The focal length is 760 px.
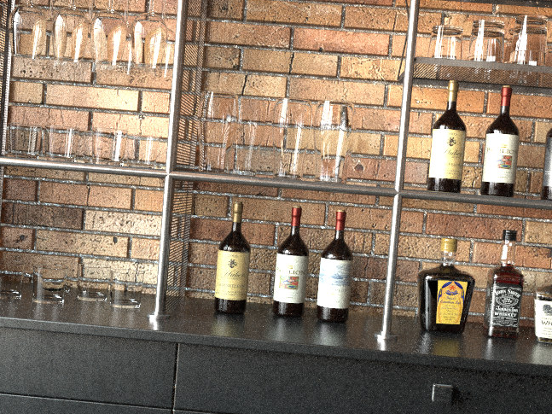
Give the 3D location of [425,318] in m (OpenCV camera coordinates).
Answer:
(0.39, 0.29, 1.98)

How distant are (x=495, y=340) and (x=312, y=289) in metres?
0.55

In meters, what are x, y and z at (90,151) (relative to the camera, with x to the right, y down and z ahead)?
(-0.51, -0.15, 2.07)

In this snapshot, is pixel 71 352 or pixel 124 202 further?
pixel 124 202

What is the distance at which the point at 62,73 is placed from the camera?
222cm

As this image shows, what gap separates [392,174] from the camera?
2.20 meters

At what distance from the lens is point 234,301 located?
1993 millimetres

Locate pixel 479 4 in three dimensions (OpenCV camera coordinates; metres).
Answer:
(0.58, -0.58, 2.18)

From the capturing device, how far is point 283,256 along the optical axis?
202cm

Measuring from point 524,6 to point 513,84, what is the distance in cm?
23

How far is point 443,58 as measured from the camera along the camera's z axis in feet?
6.05

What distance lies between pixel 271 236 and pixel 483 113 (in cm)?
71

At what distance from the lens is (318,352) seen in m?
1.70

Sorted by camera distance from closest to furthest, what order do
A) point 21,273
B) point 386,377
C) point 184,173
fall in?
point 386,377 < point 184,173 < point 21,273

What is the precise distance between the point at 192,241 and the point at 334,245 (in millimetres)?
467

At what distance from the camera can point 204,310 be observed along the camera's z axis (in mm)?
2029

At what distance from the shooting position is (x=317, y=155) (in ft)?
6.33

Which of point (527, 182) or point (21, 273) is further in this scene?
point (527, 182)

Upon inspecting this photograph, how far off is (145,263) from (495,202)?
3.34ft

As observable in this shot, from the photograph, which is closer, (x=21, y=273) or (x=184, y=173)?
(x=184, y=173)

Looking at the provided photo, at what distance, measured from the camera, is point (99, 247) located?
88.2 inches

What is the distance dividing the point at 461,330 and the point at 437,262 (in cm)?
28

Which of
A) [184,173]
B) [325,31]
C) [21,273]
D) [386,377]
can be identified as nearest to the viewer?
[386,377]
